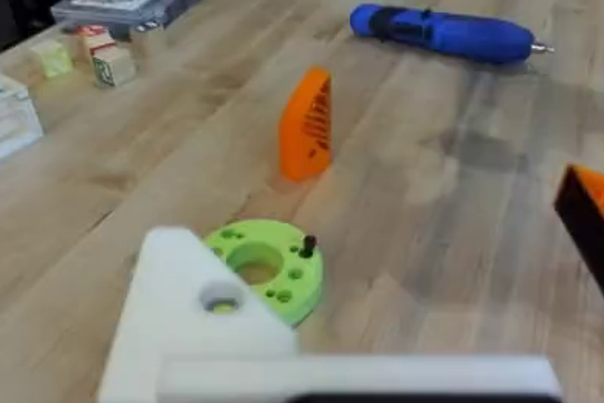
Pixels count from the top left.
farther from camera (the lime-green disc @ (264,248) vs the blue screwdriver @ (488,39)) = blue screwdriver
width of the blue screwdriver @ (488,39) (cm) = 4
est. length of the blue screwdriver @ (488,39) (cm) = 22
estimated 3D distance, the blue screwdriver @ (488,39) to the lime-green disc @ (264,248) (cm) = 36
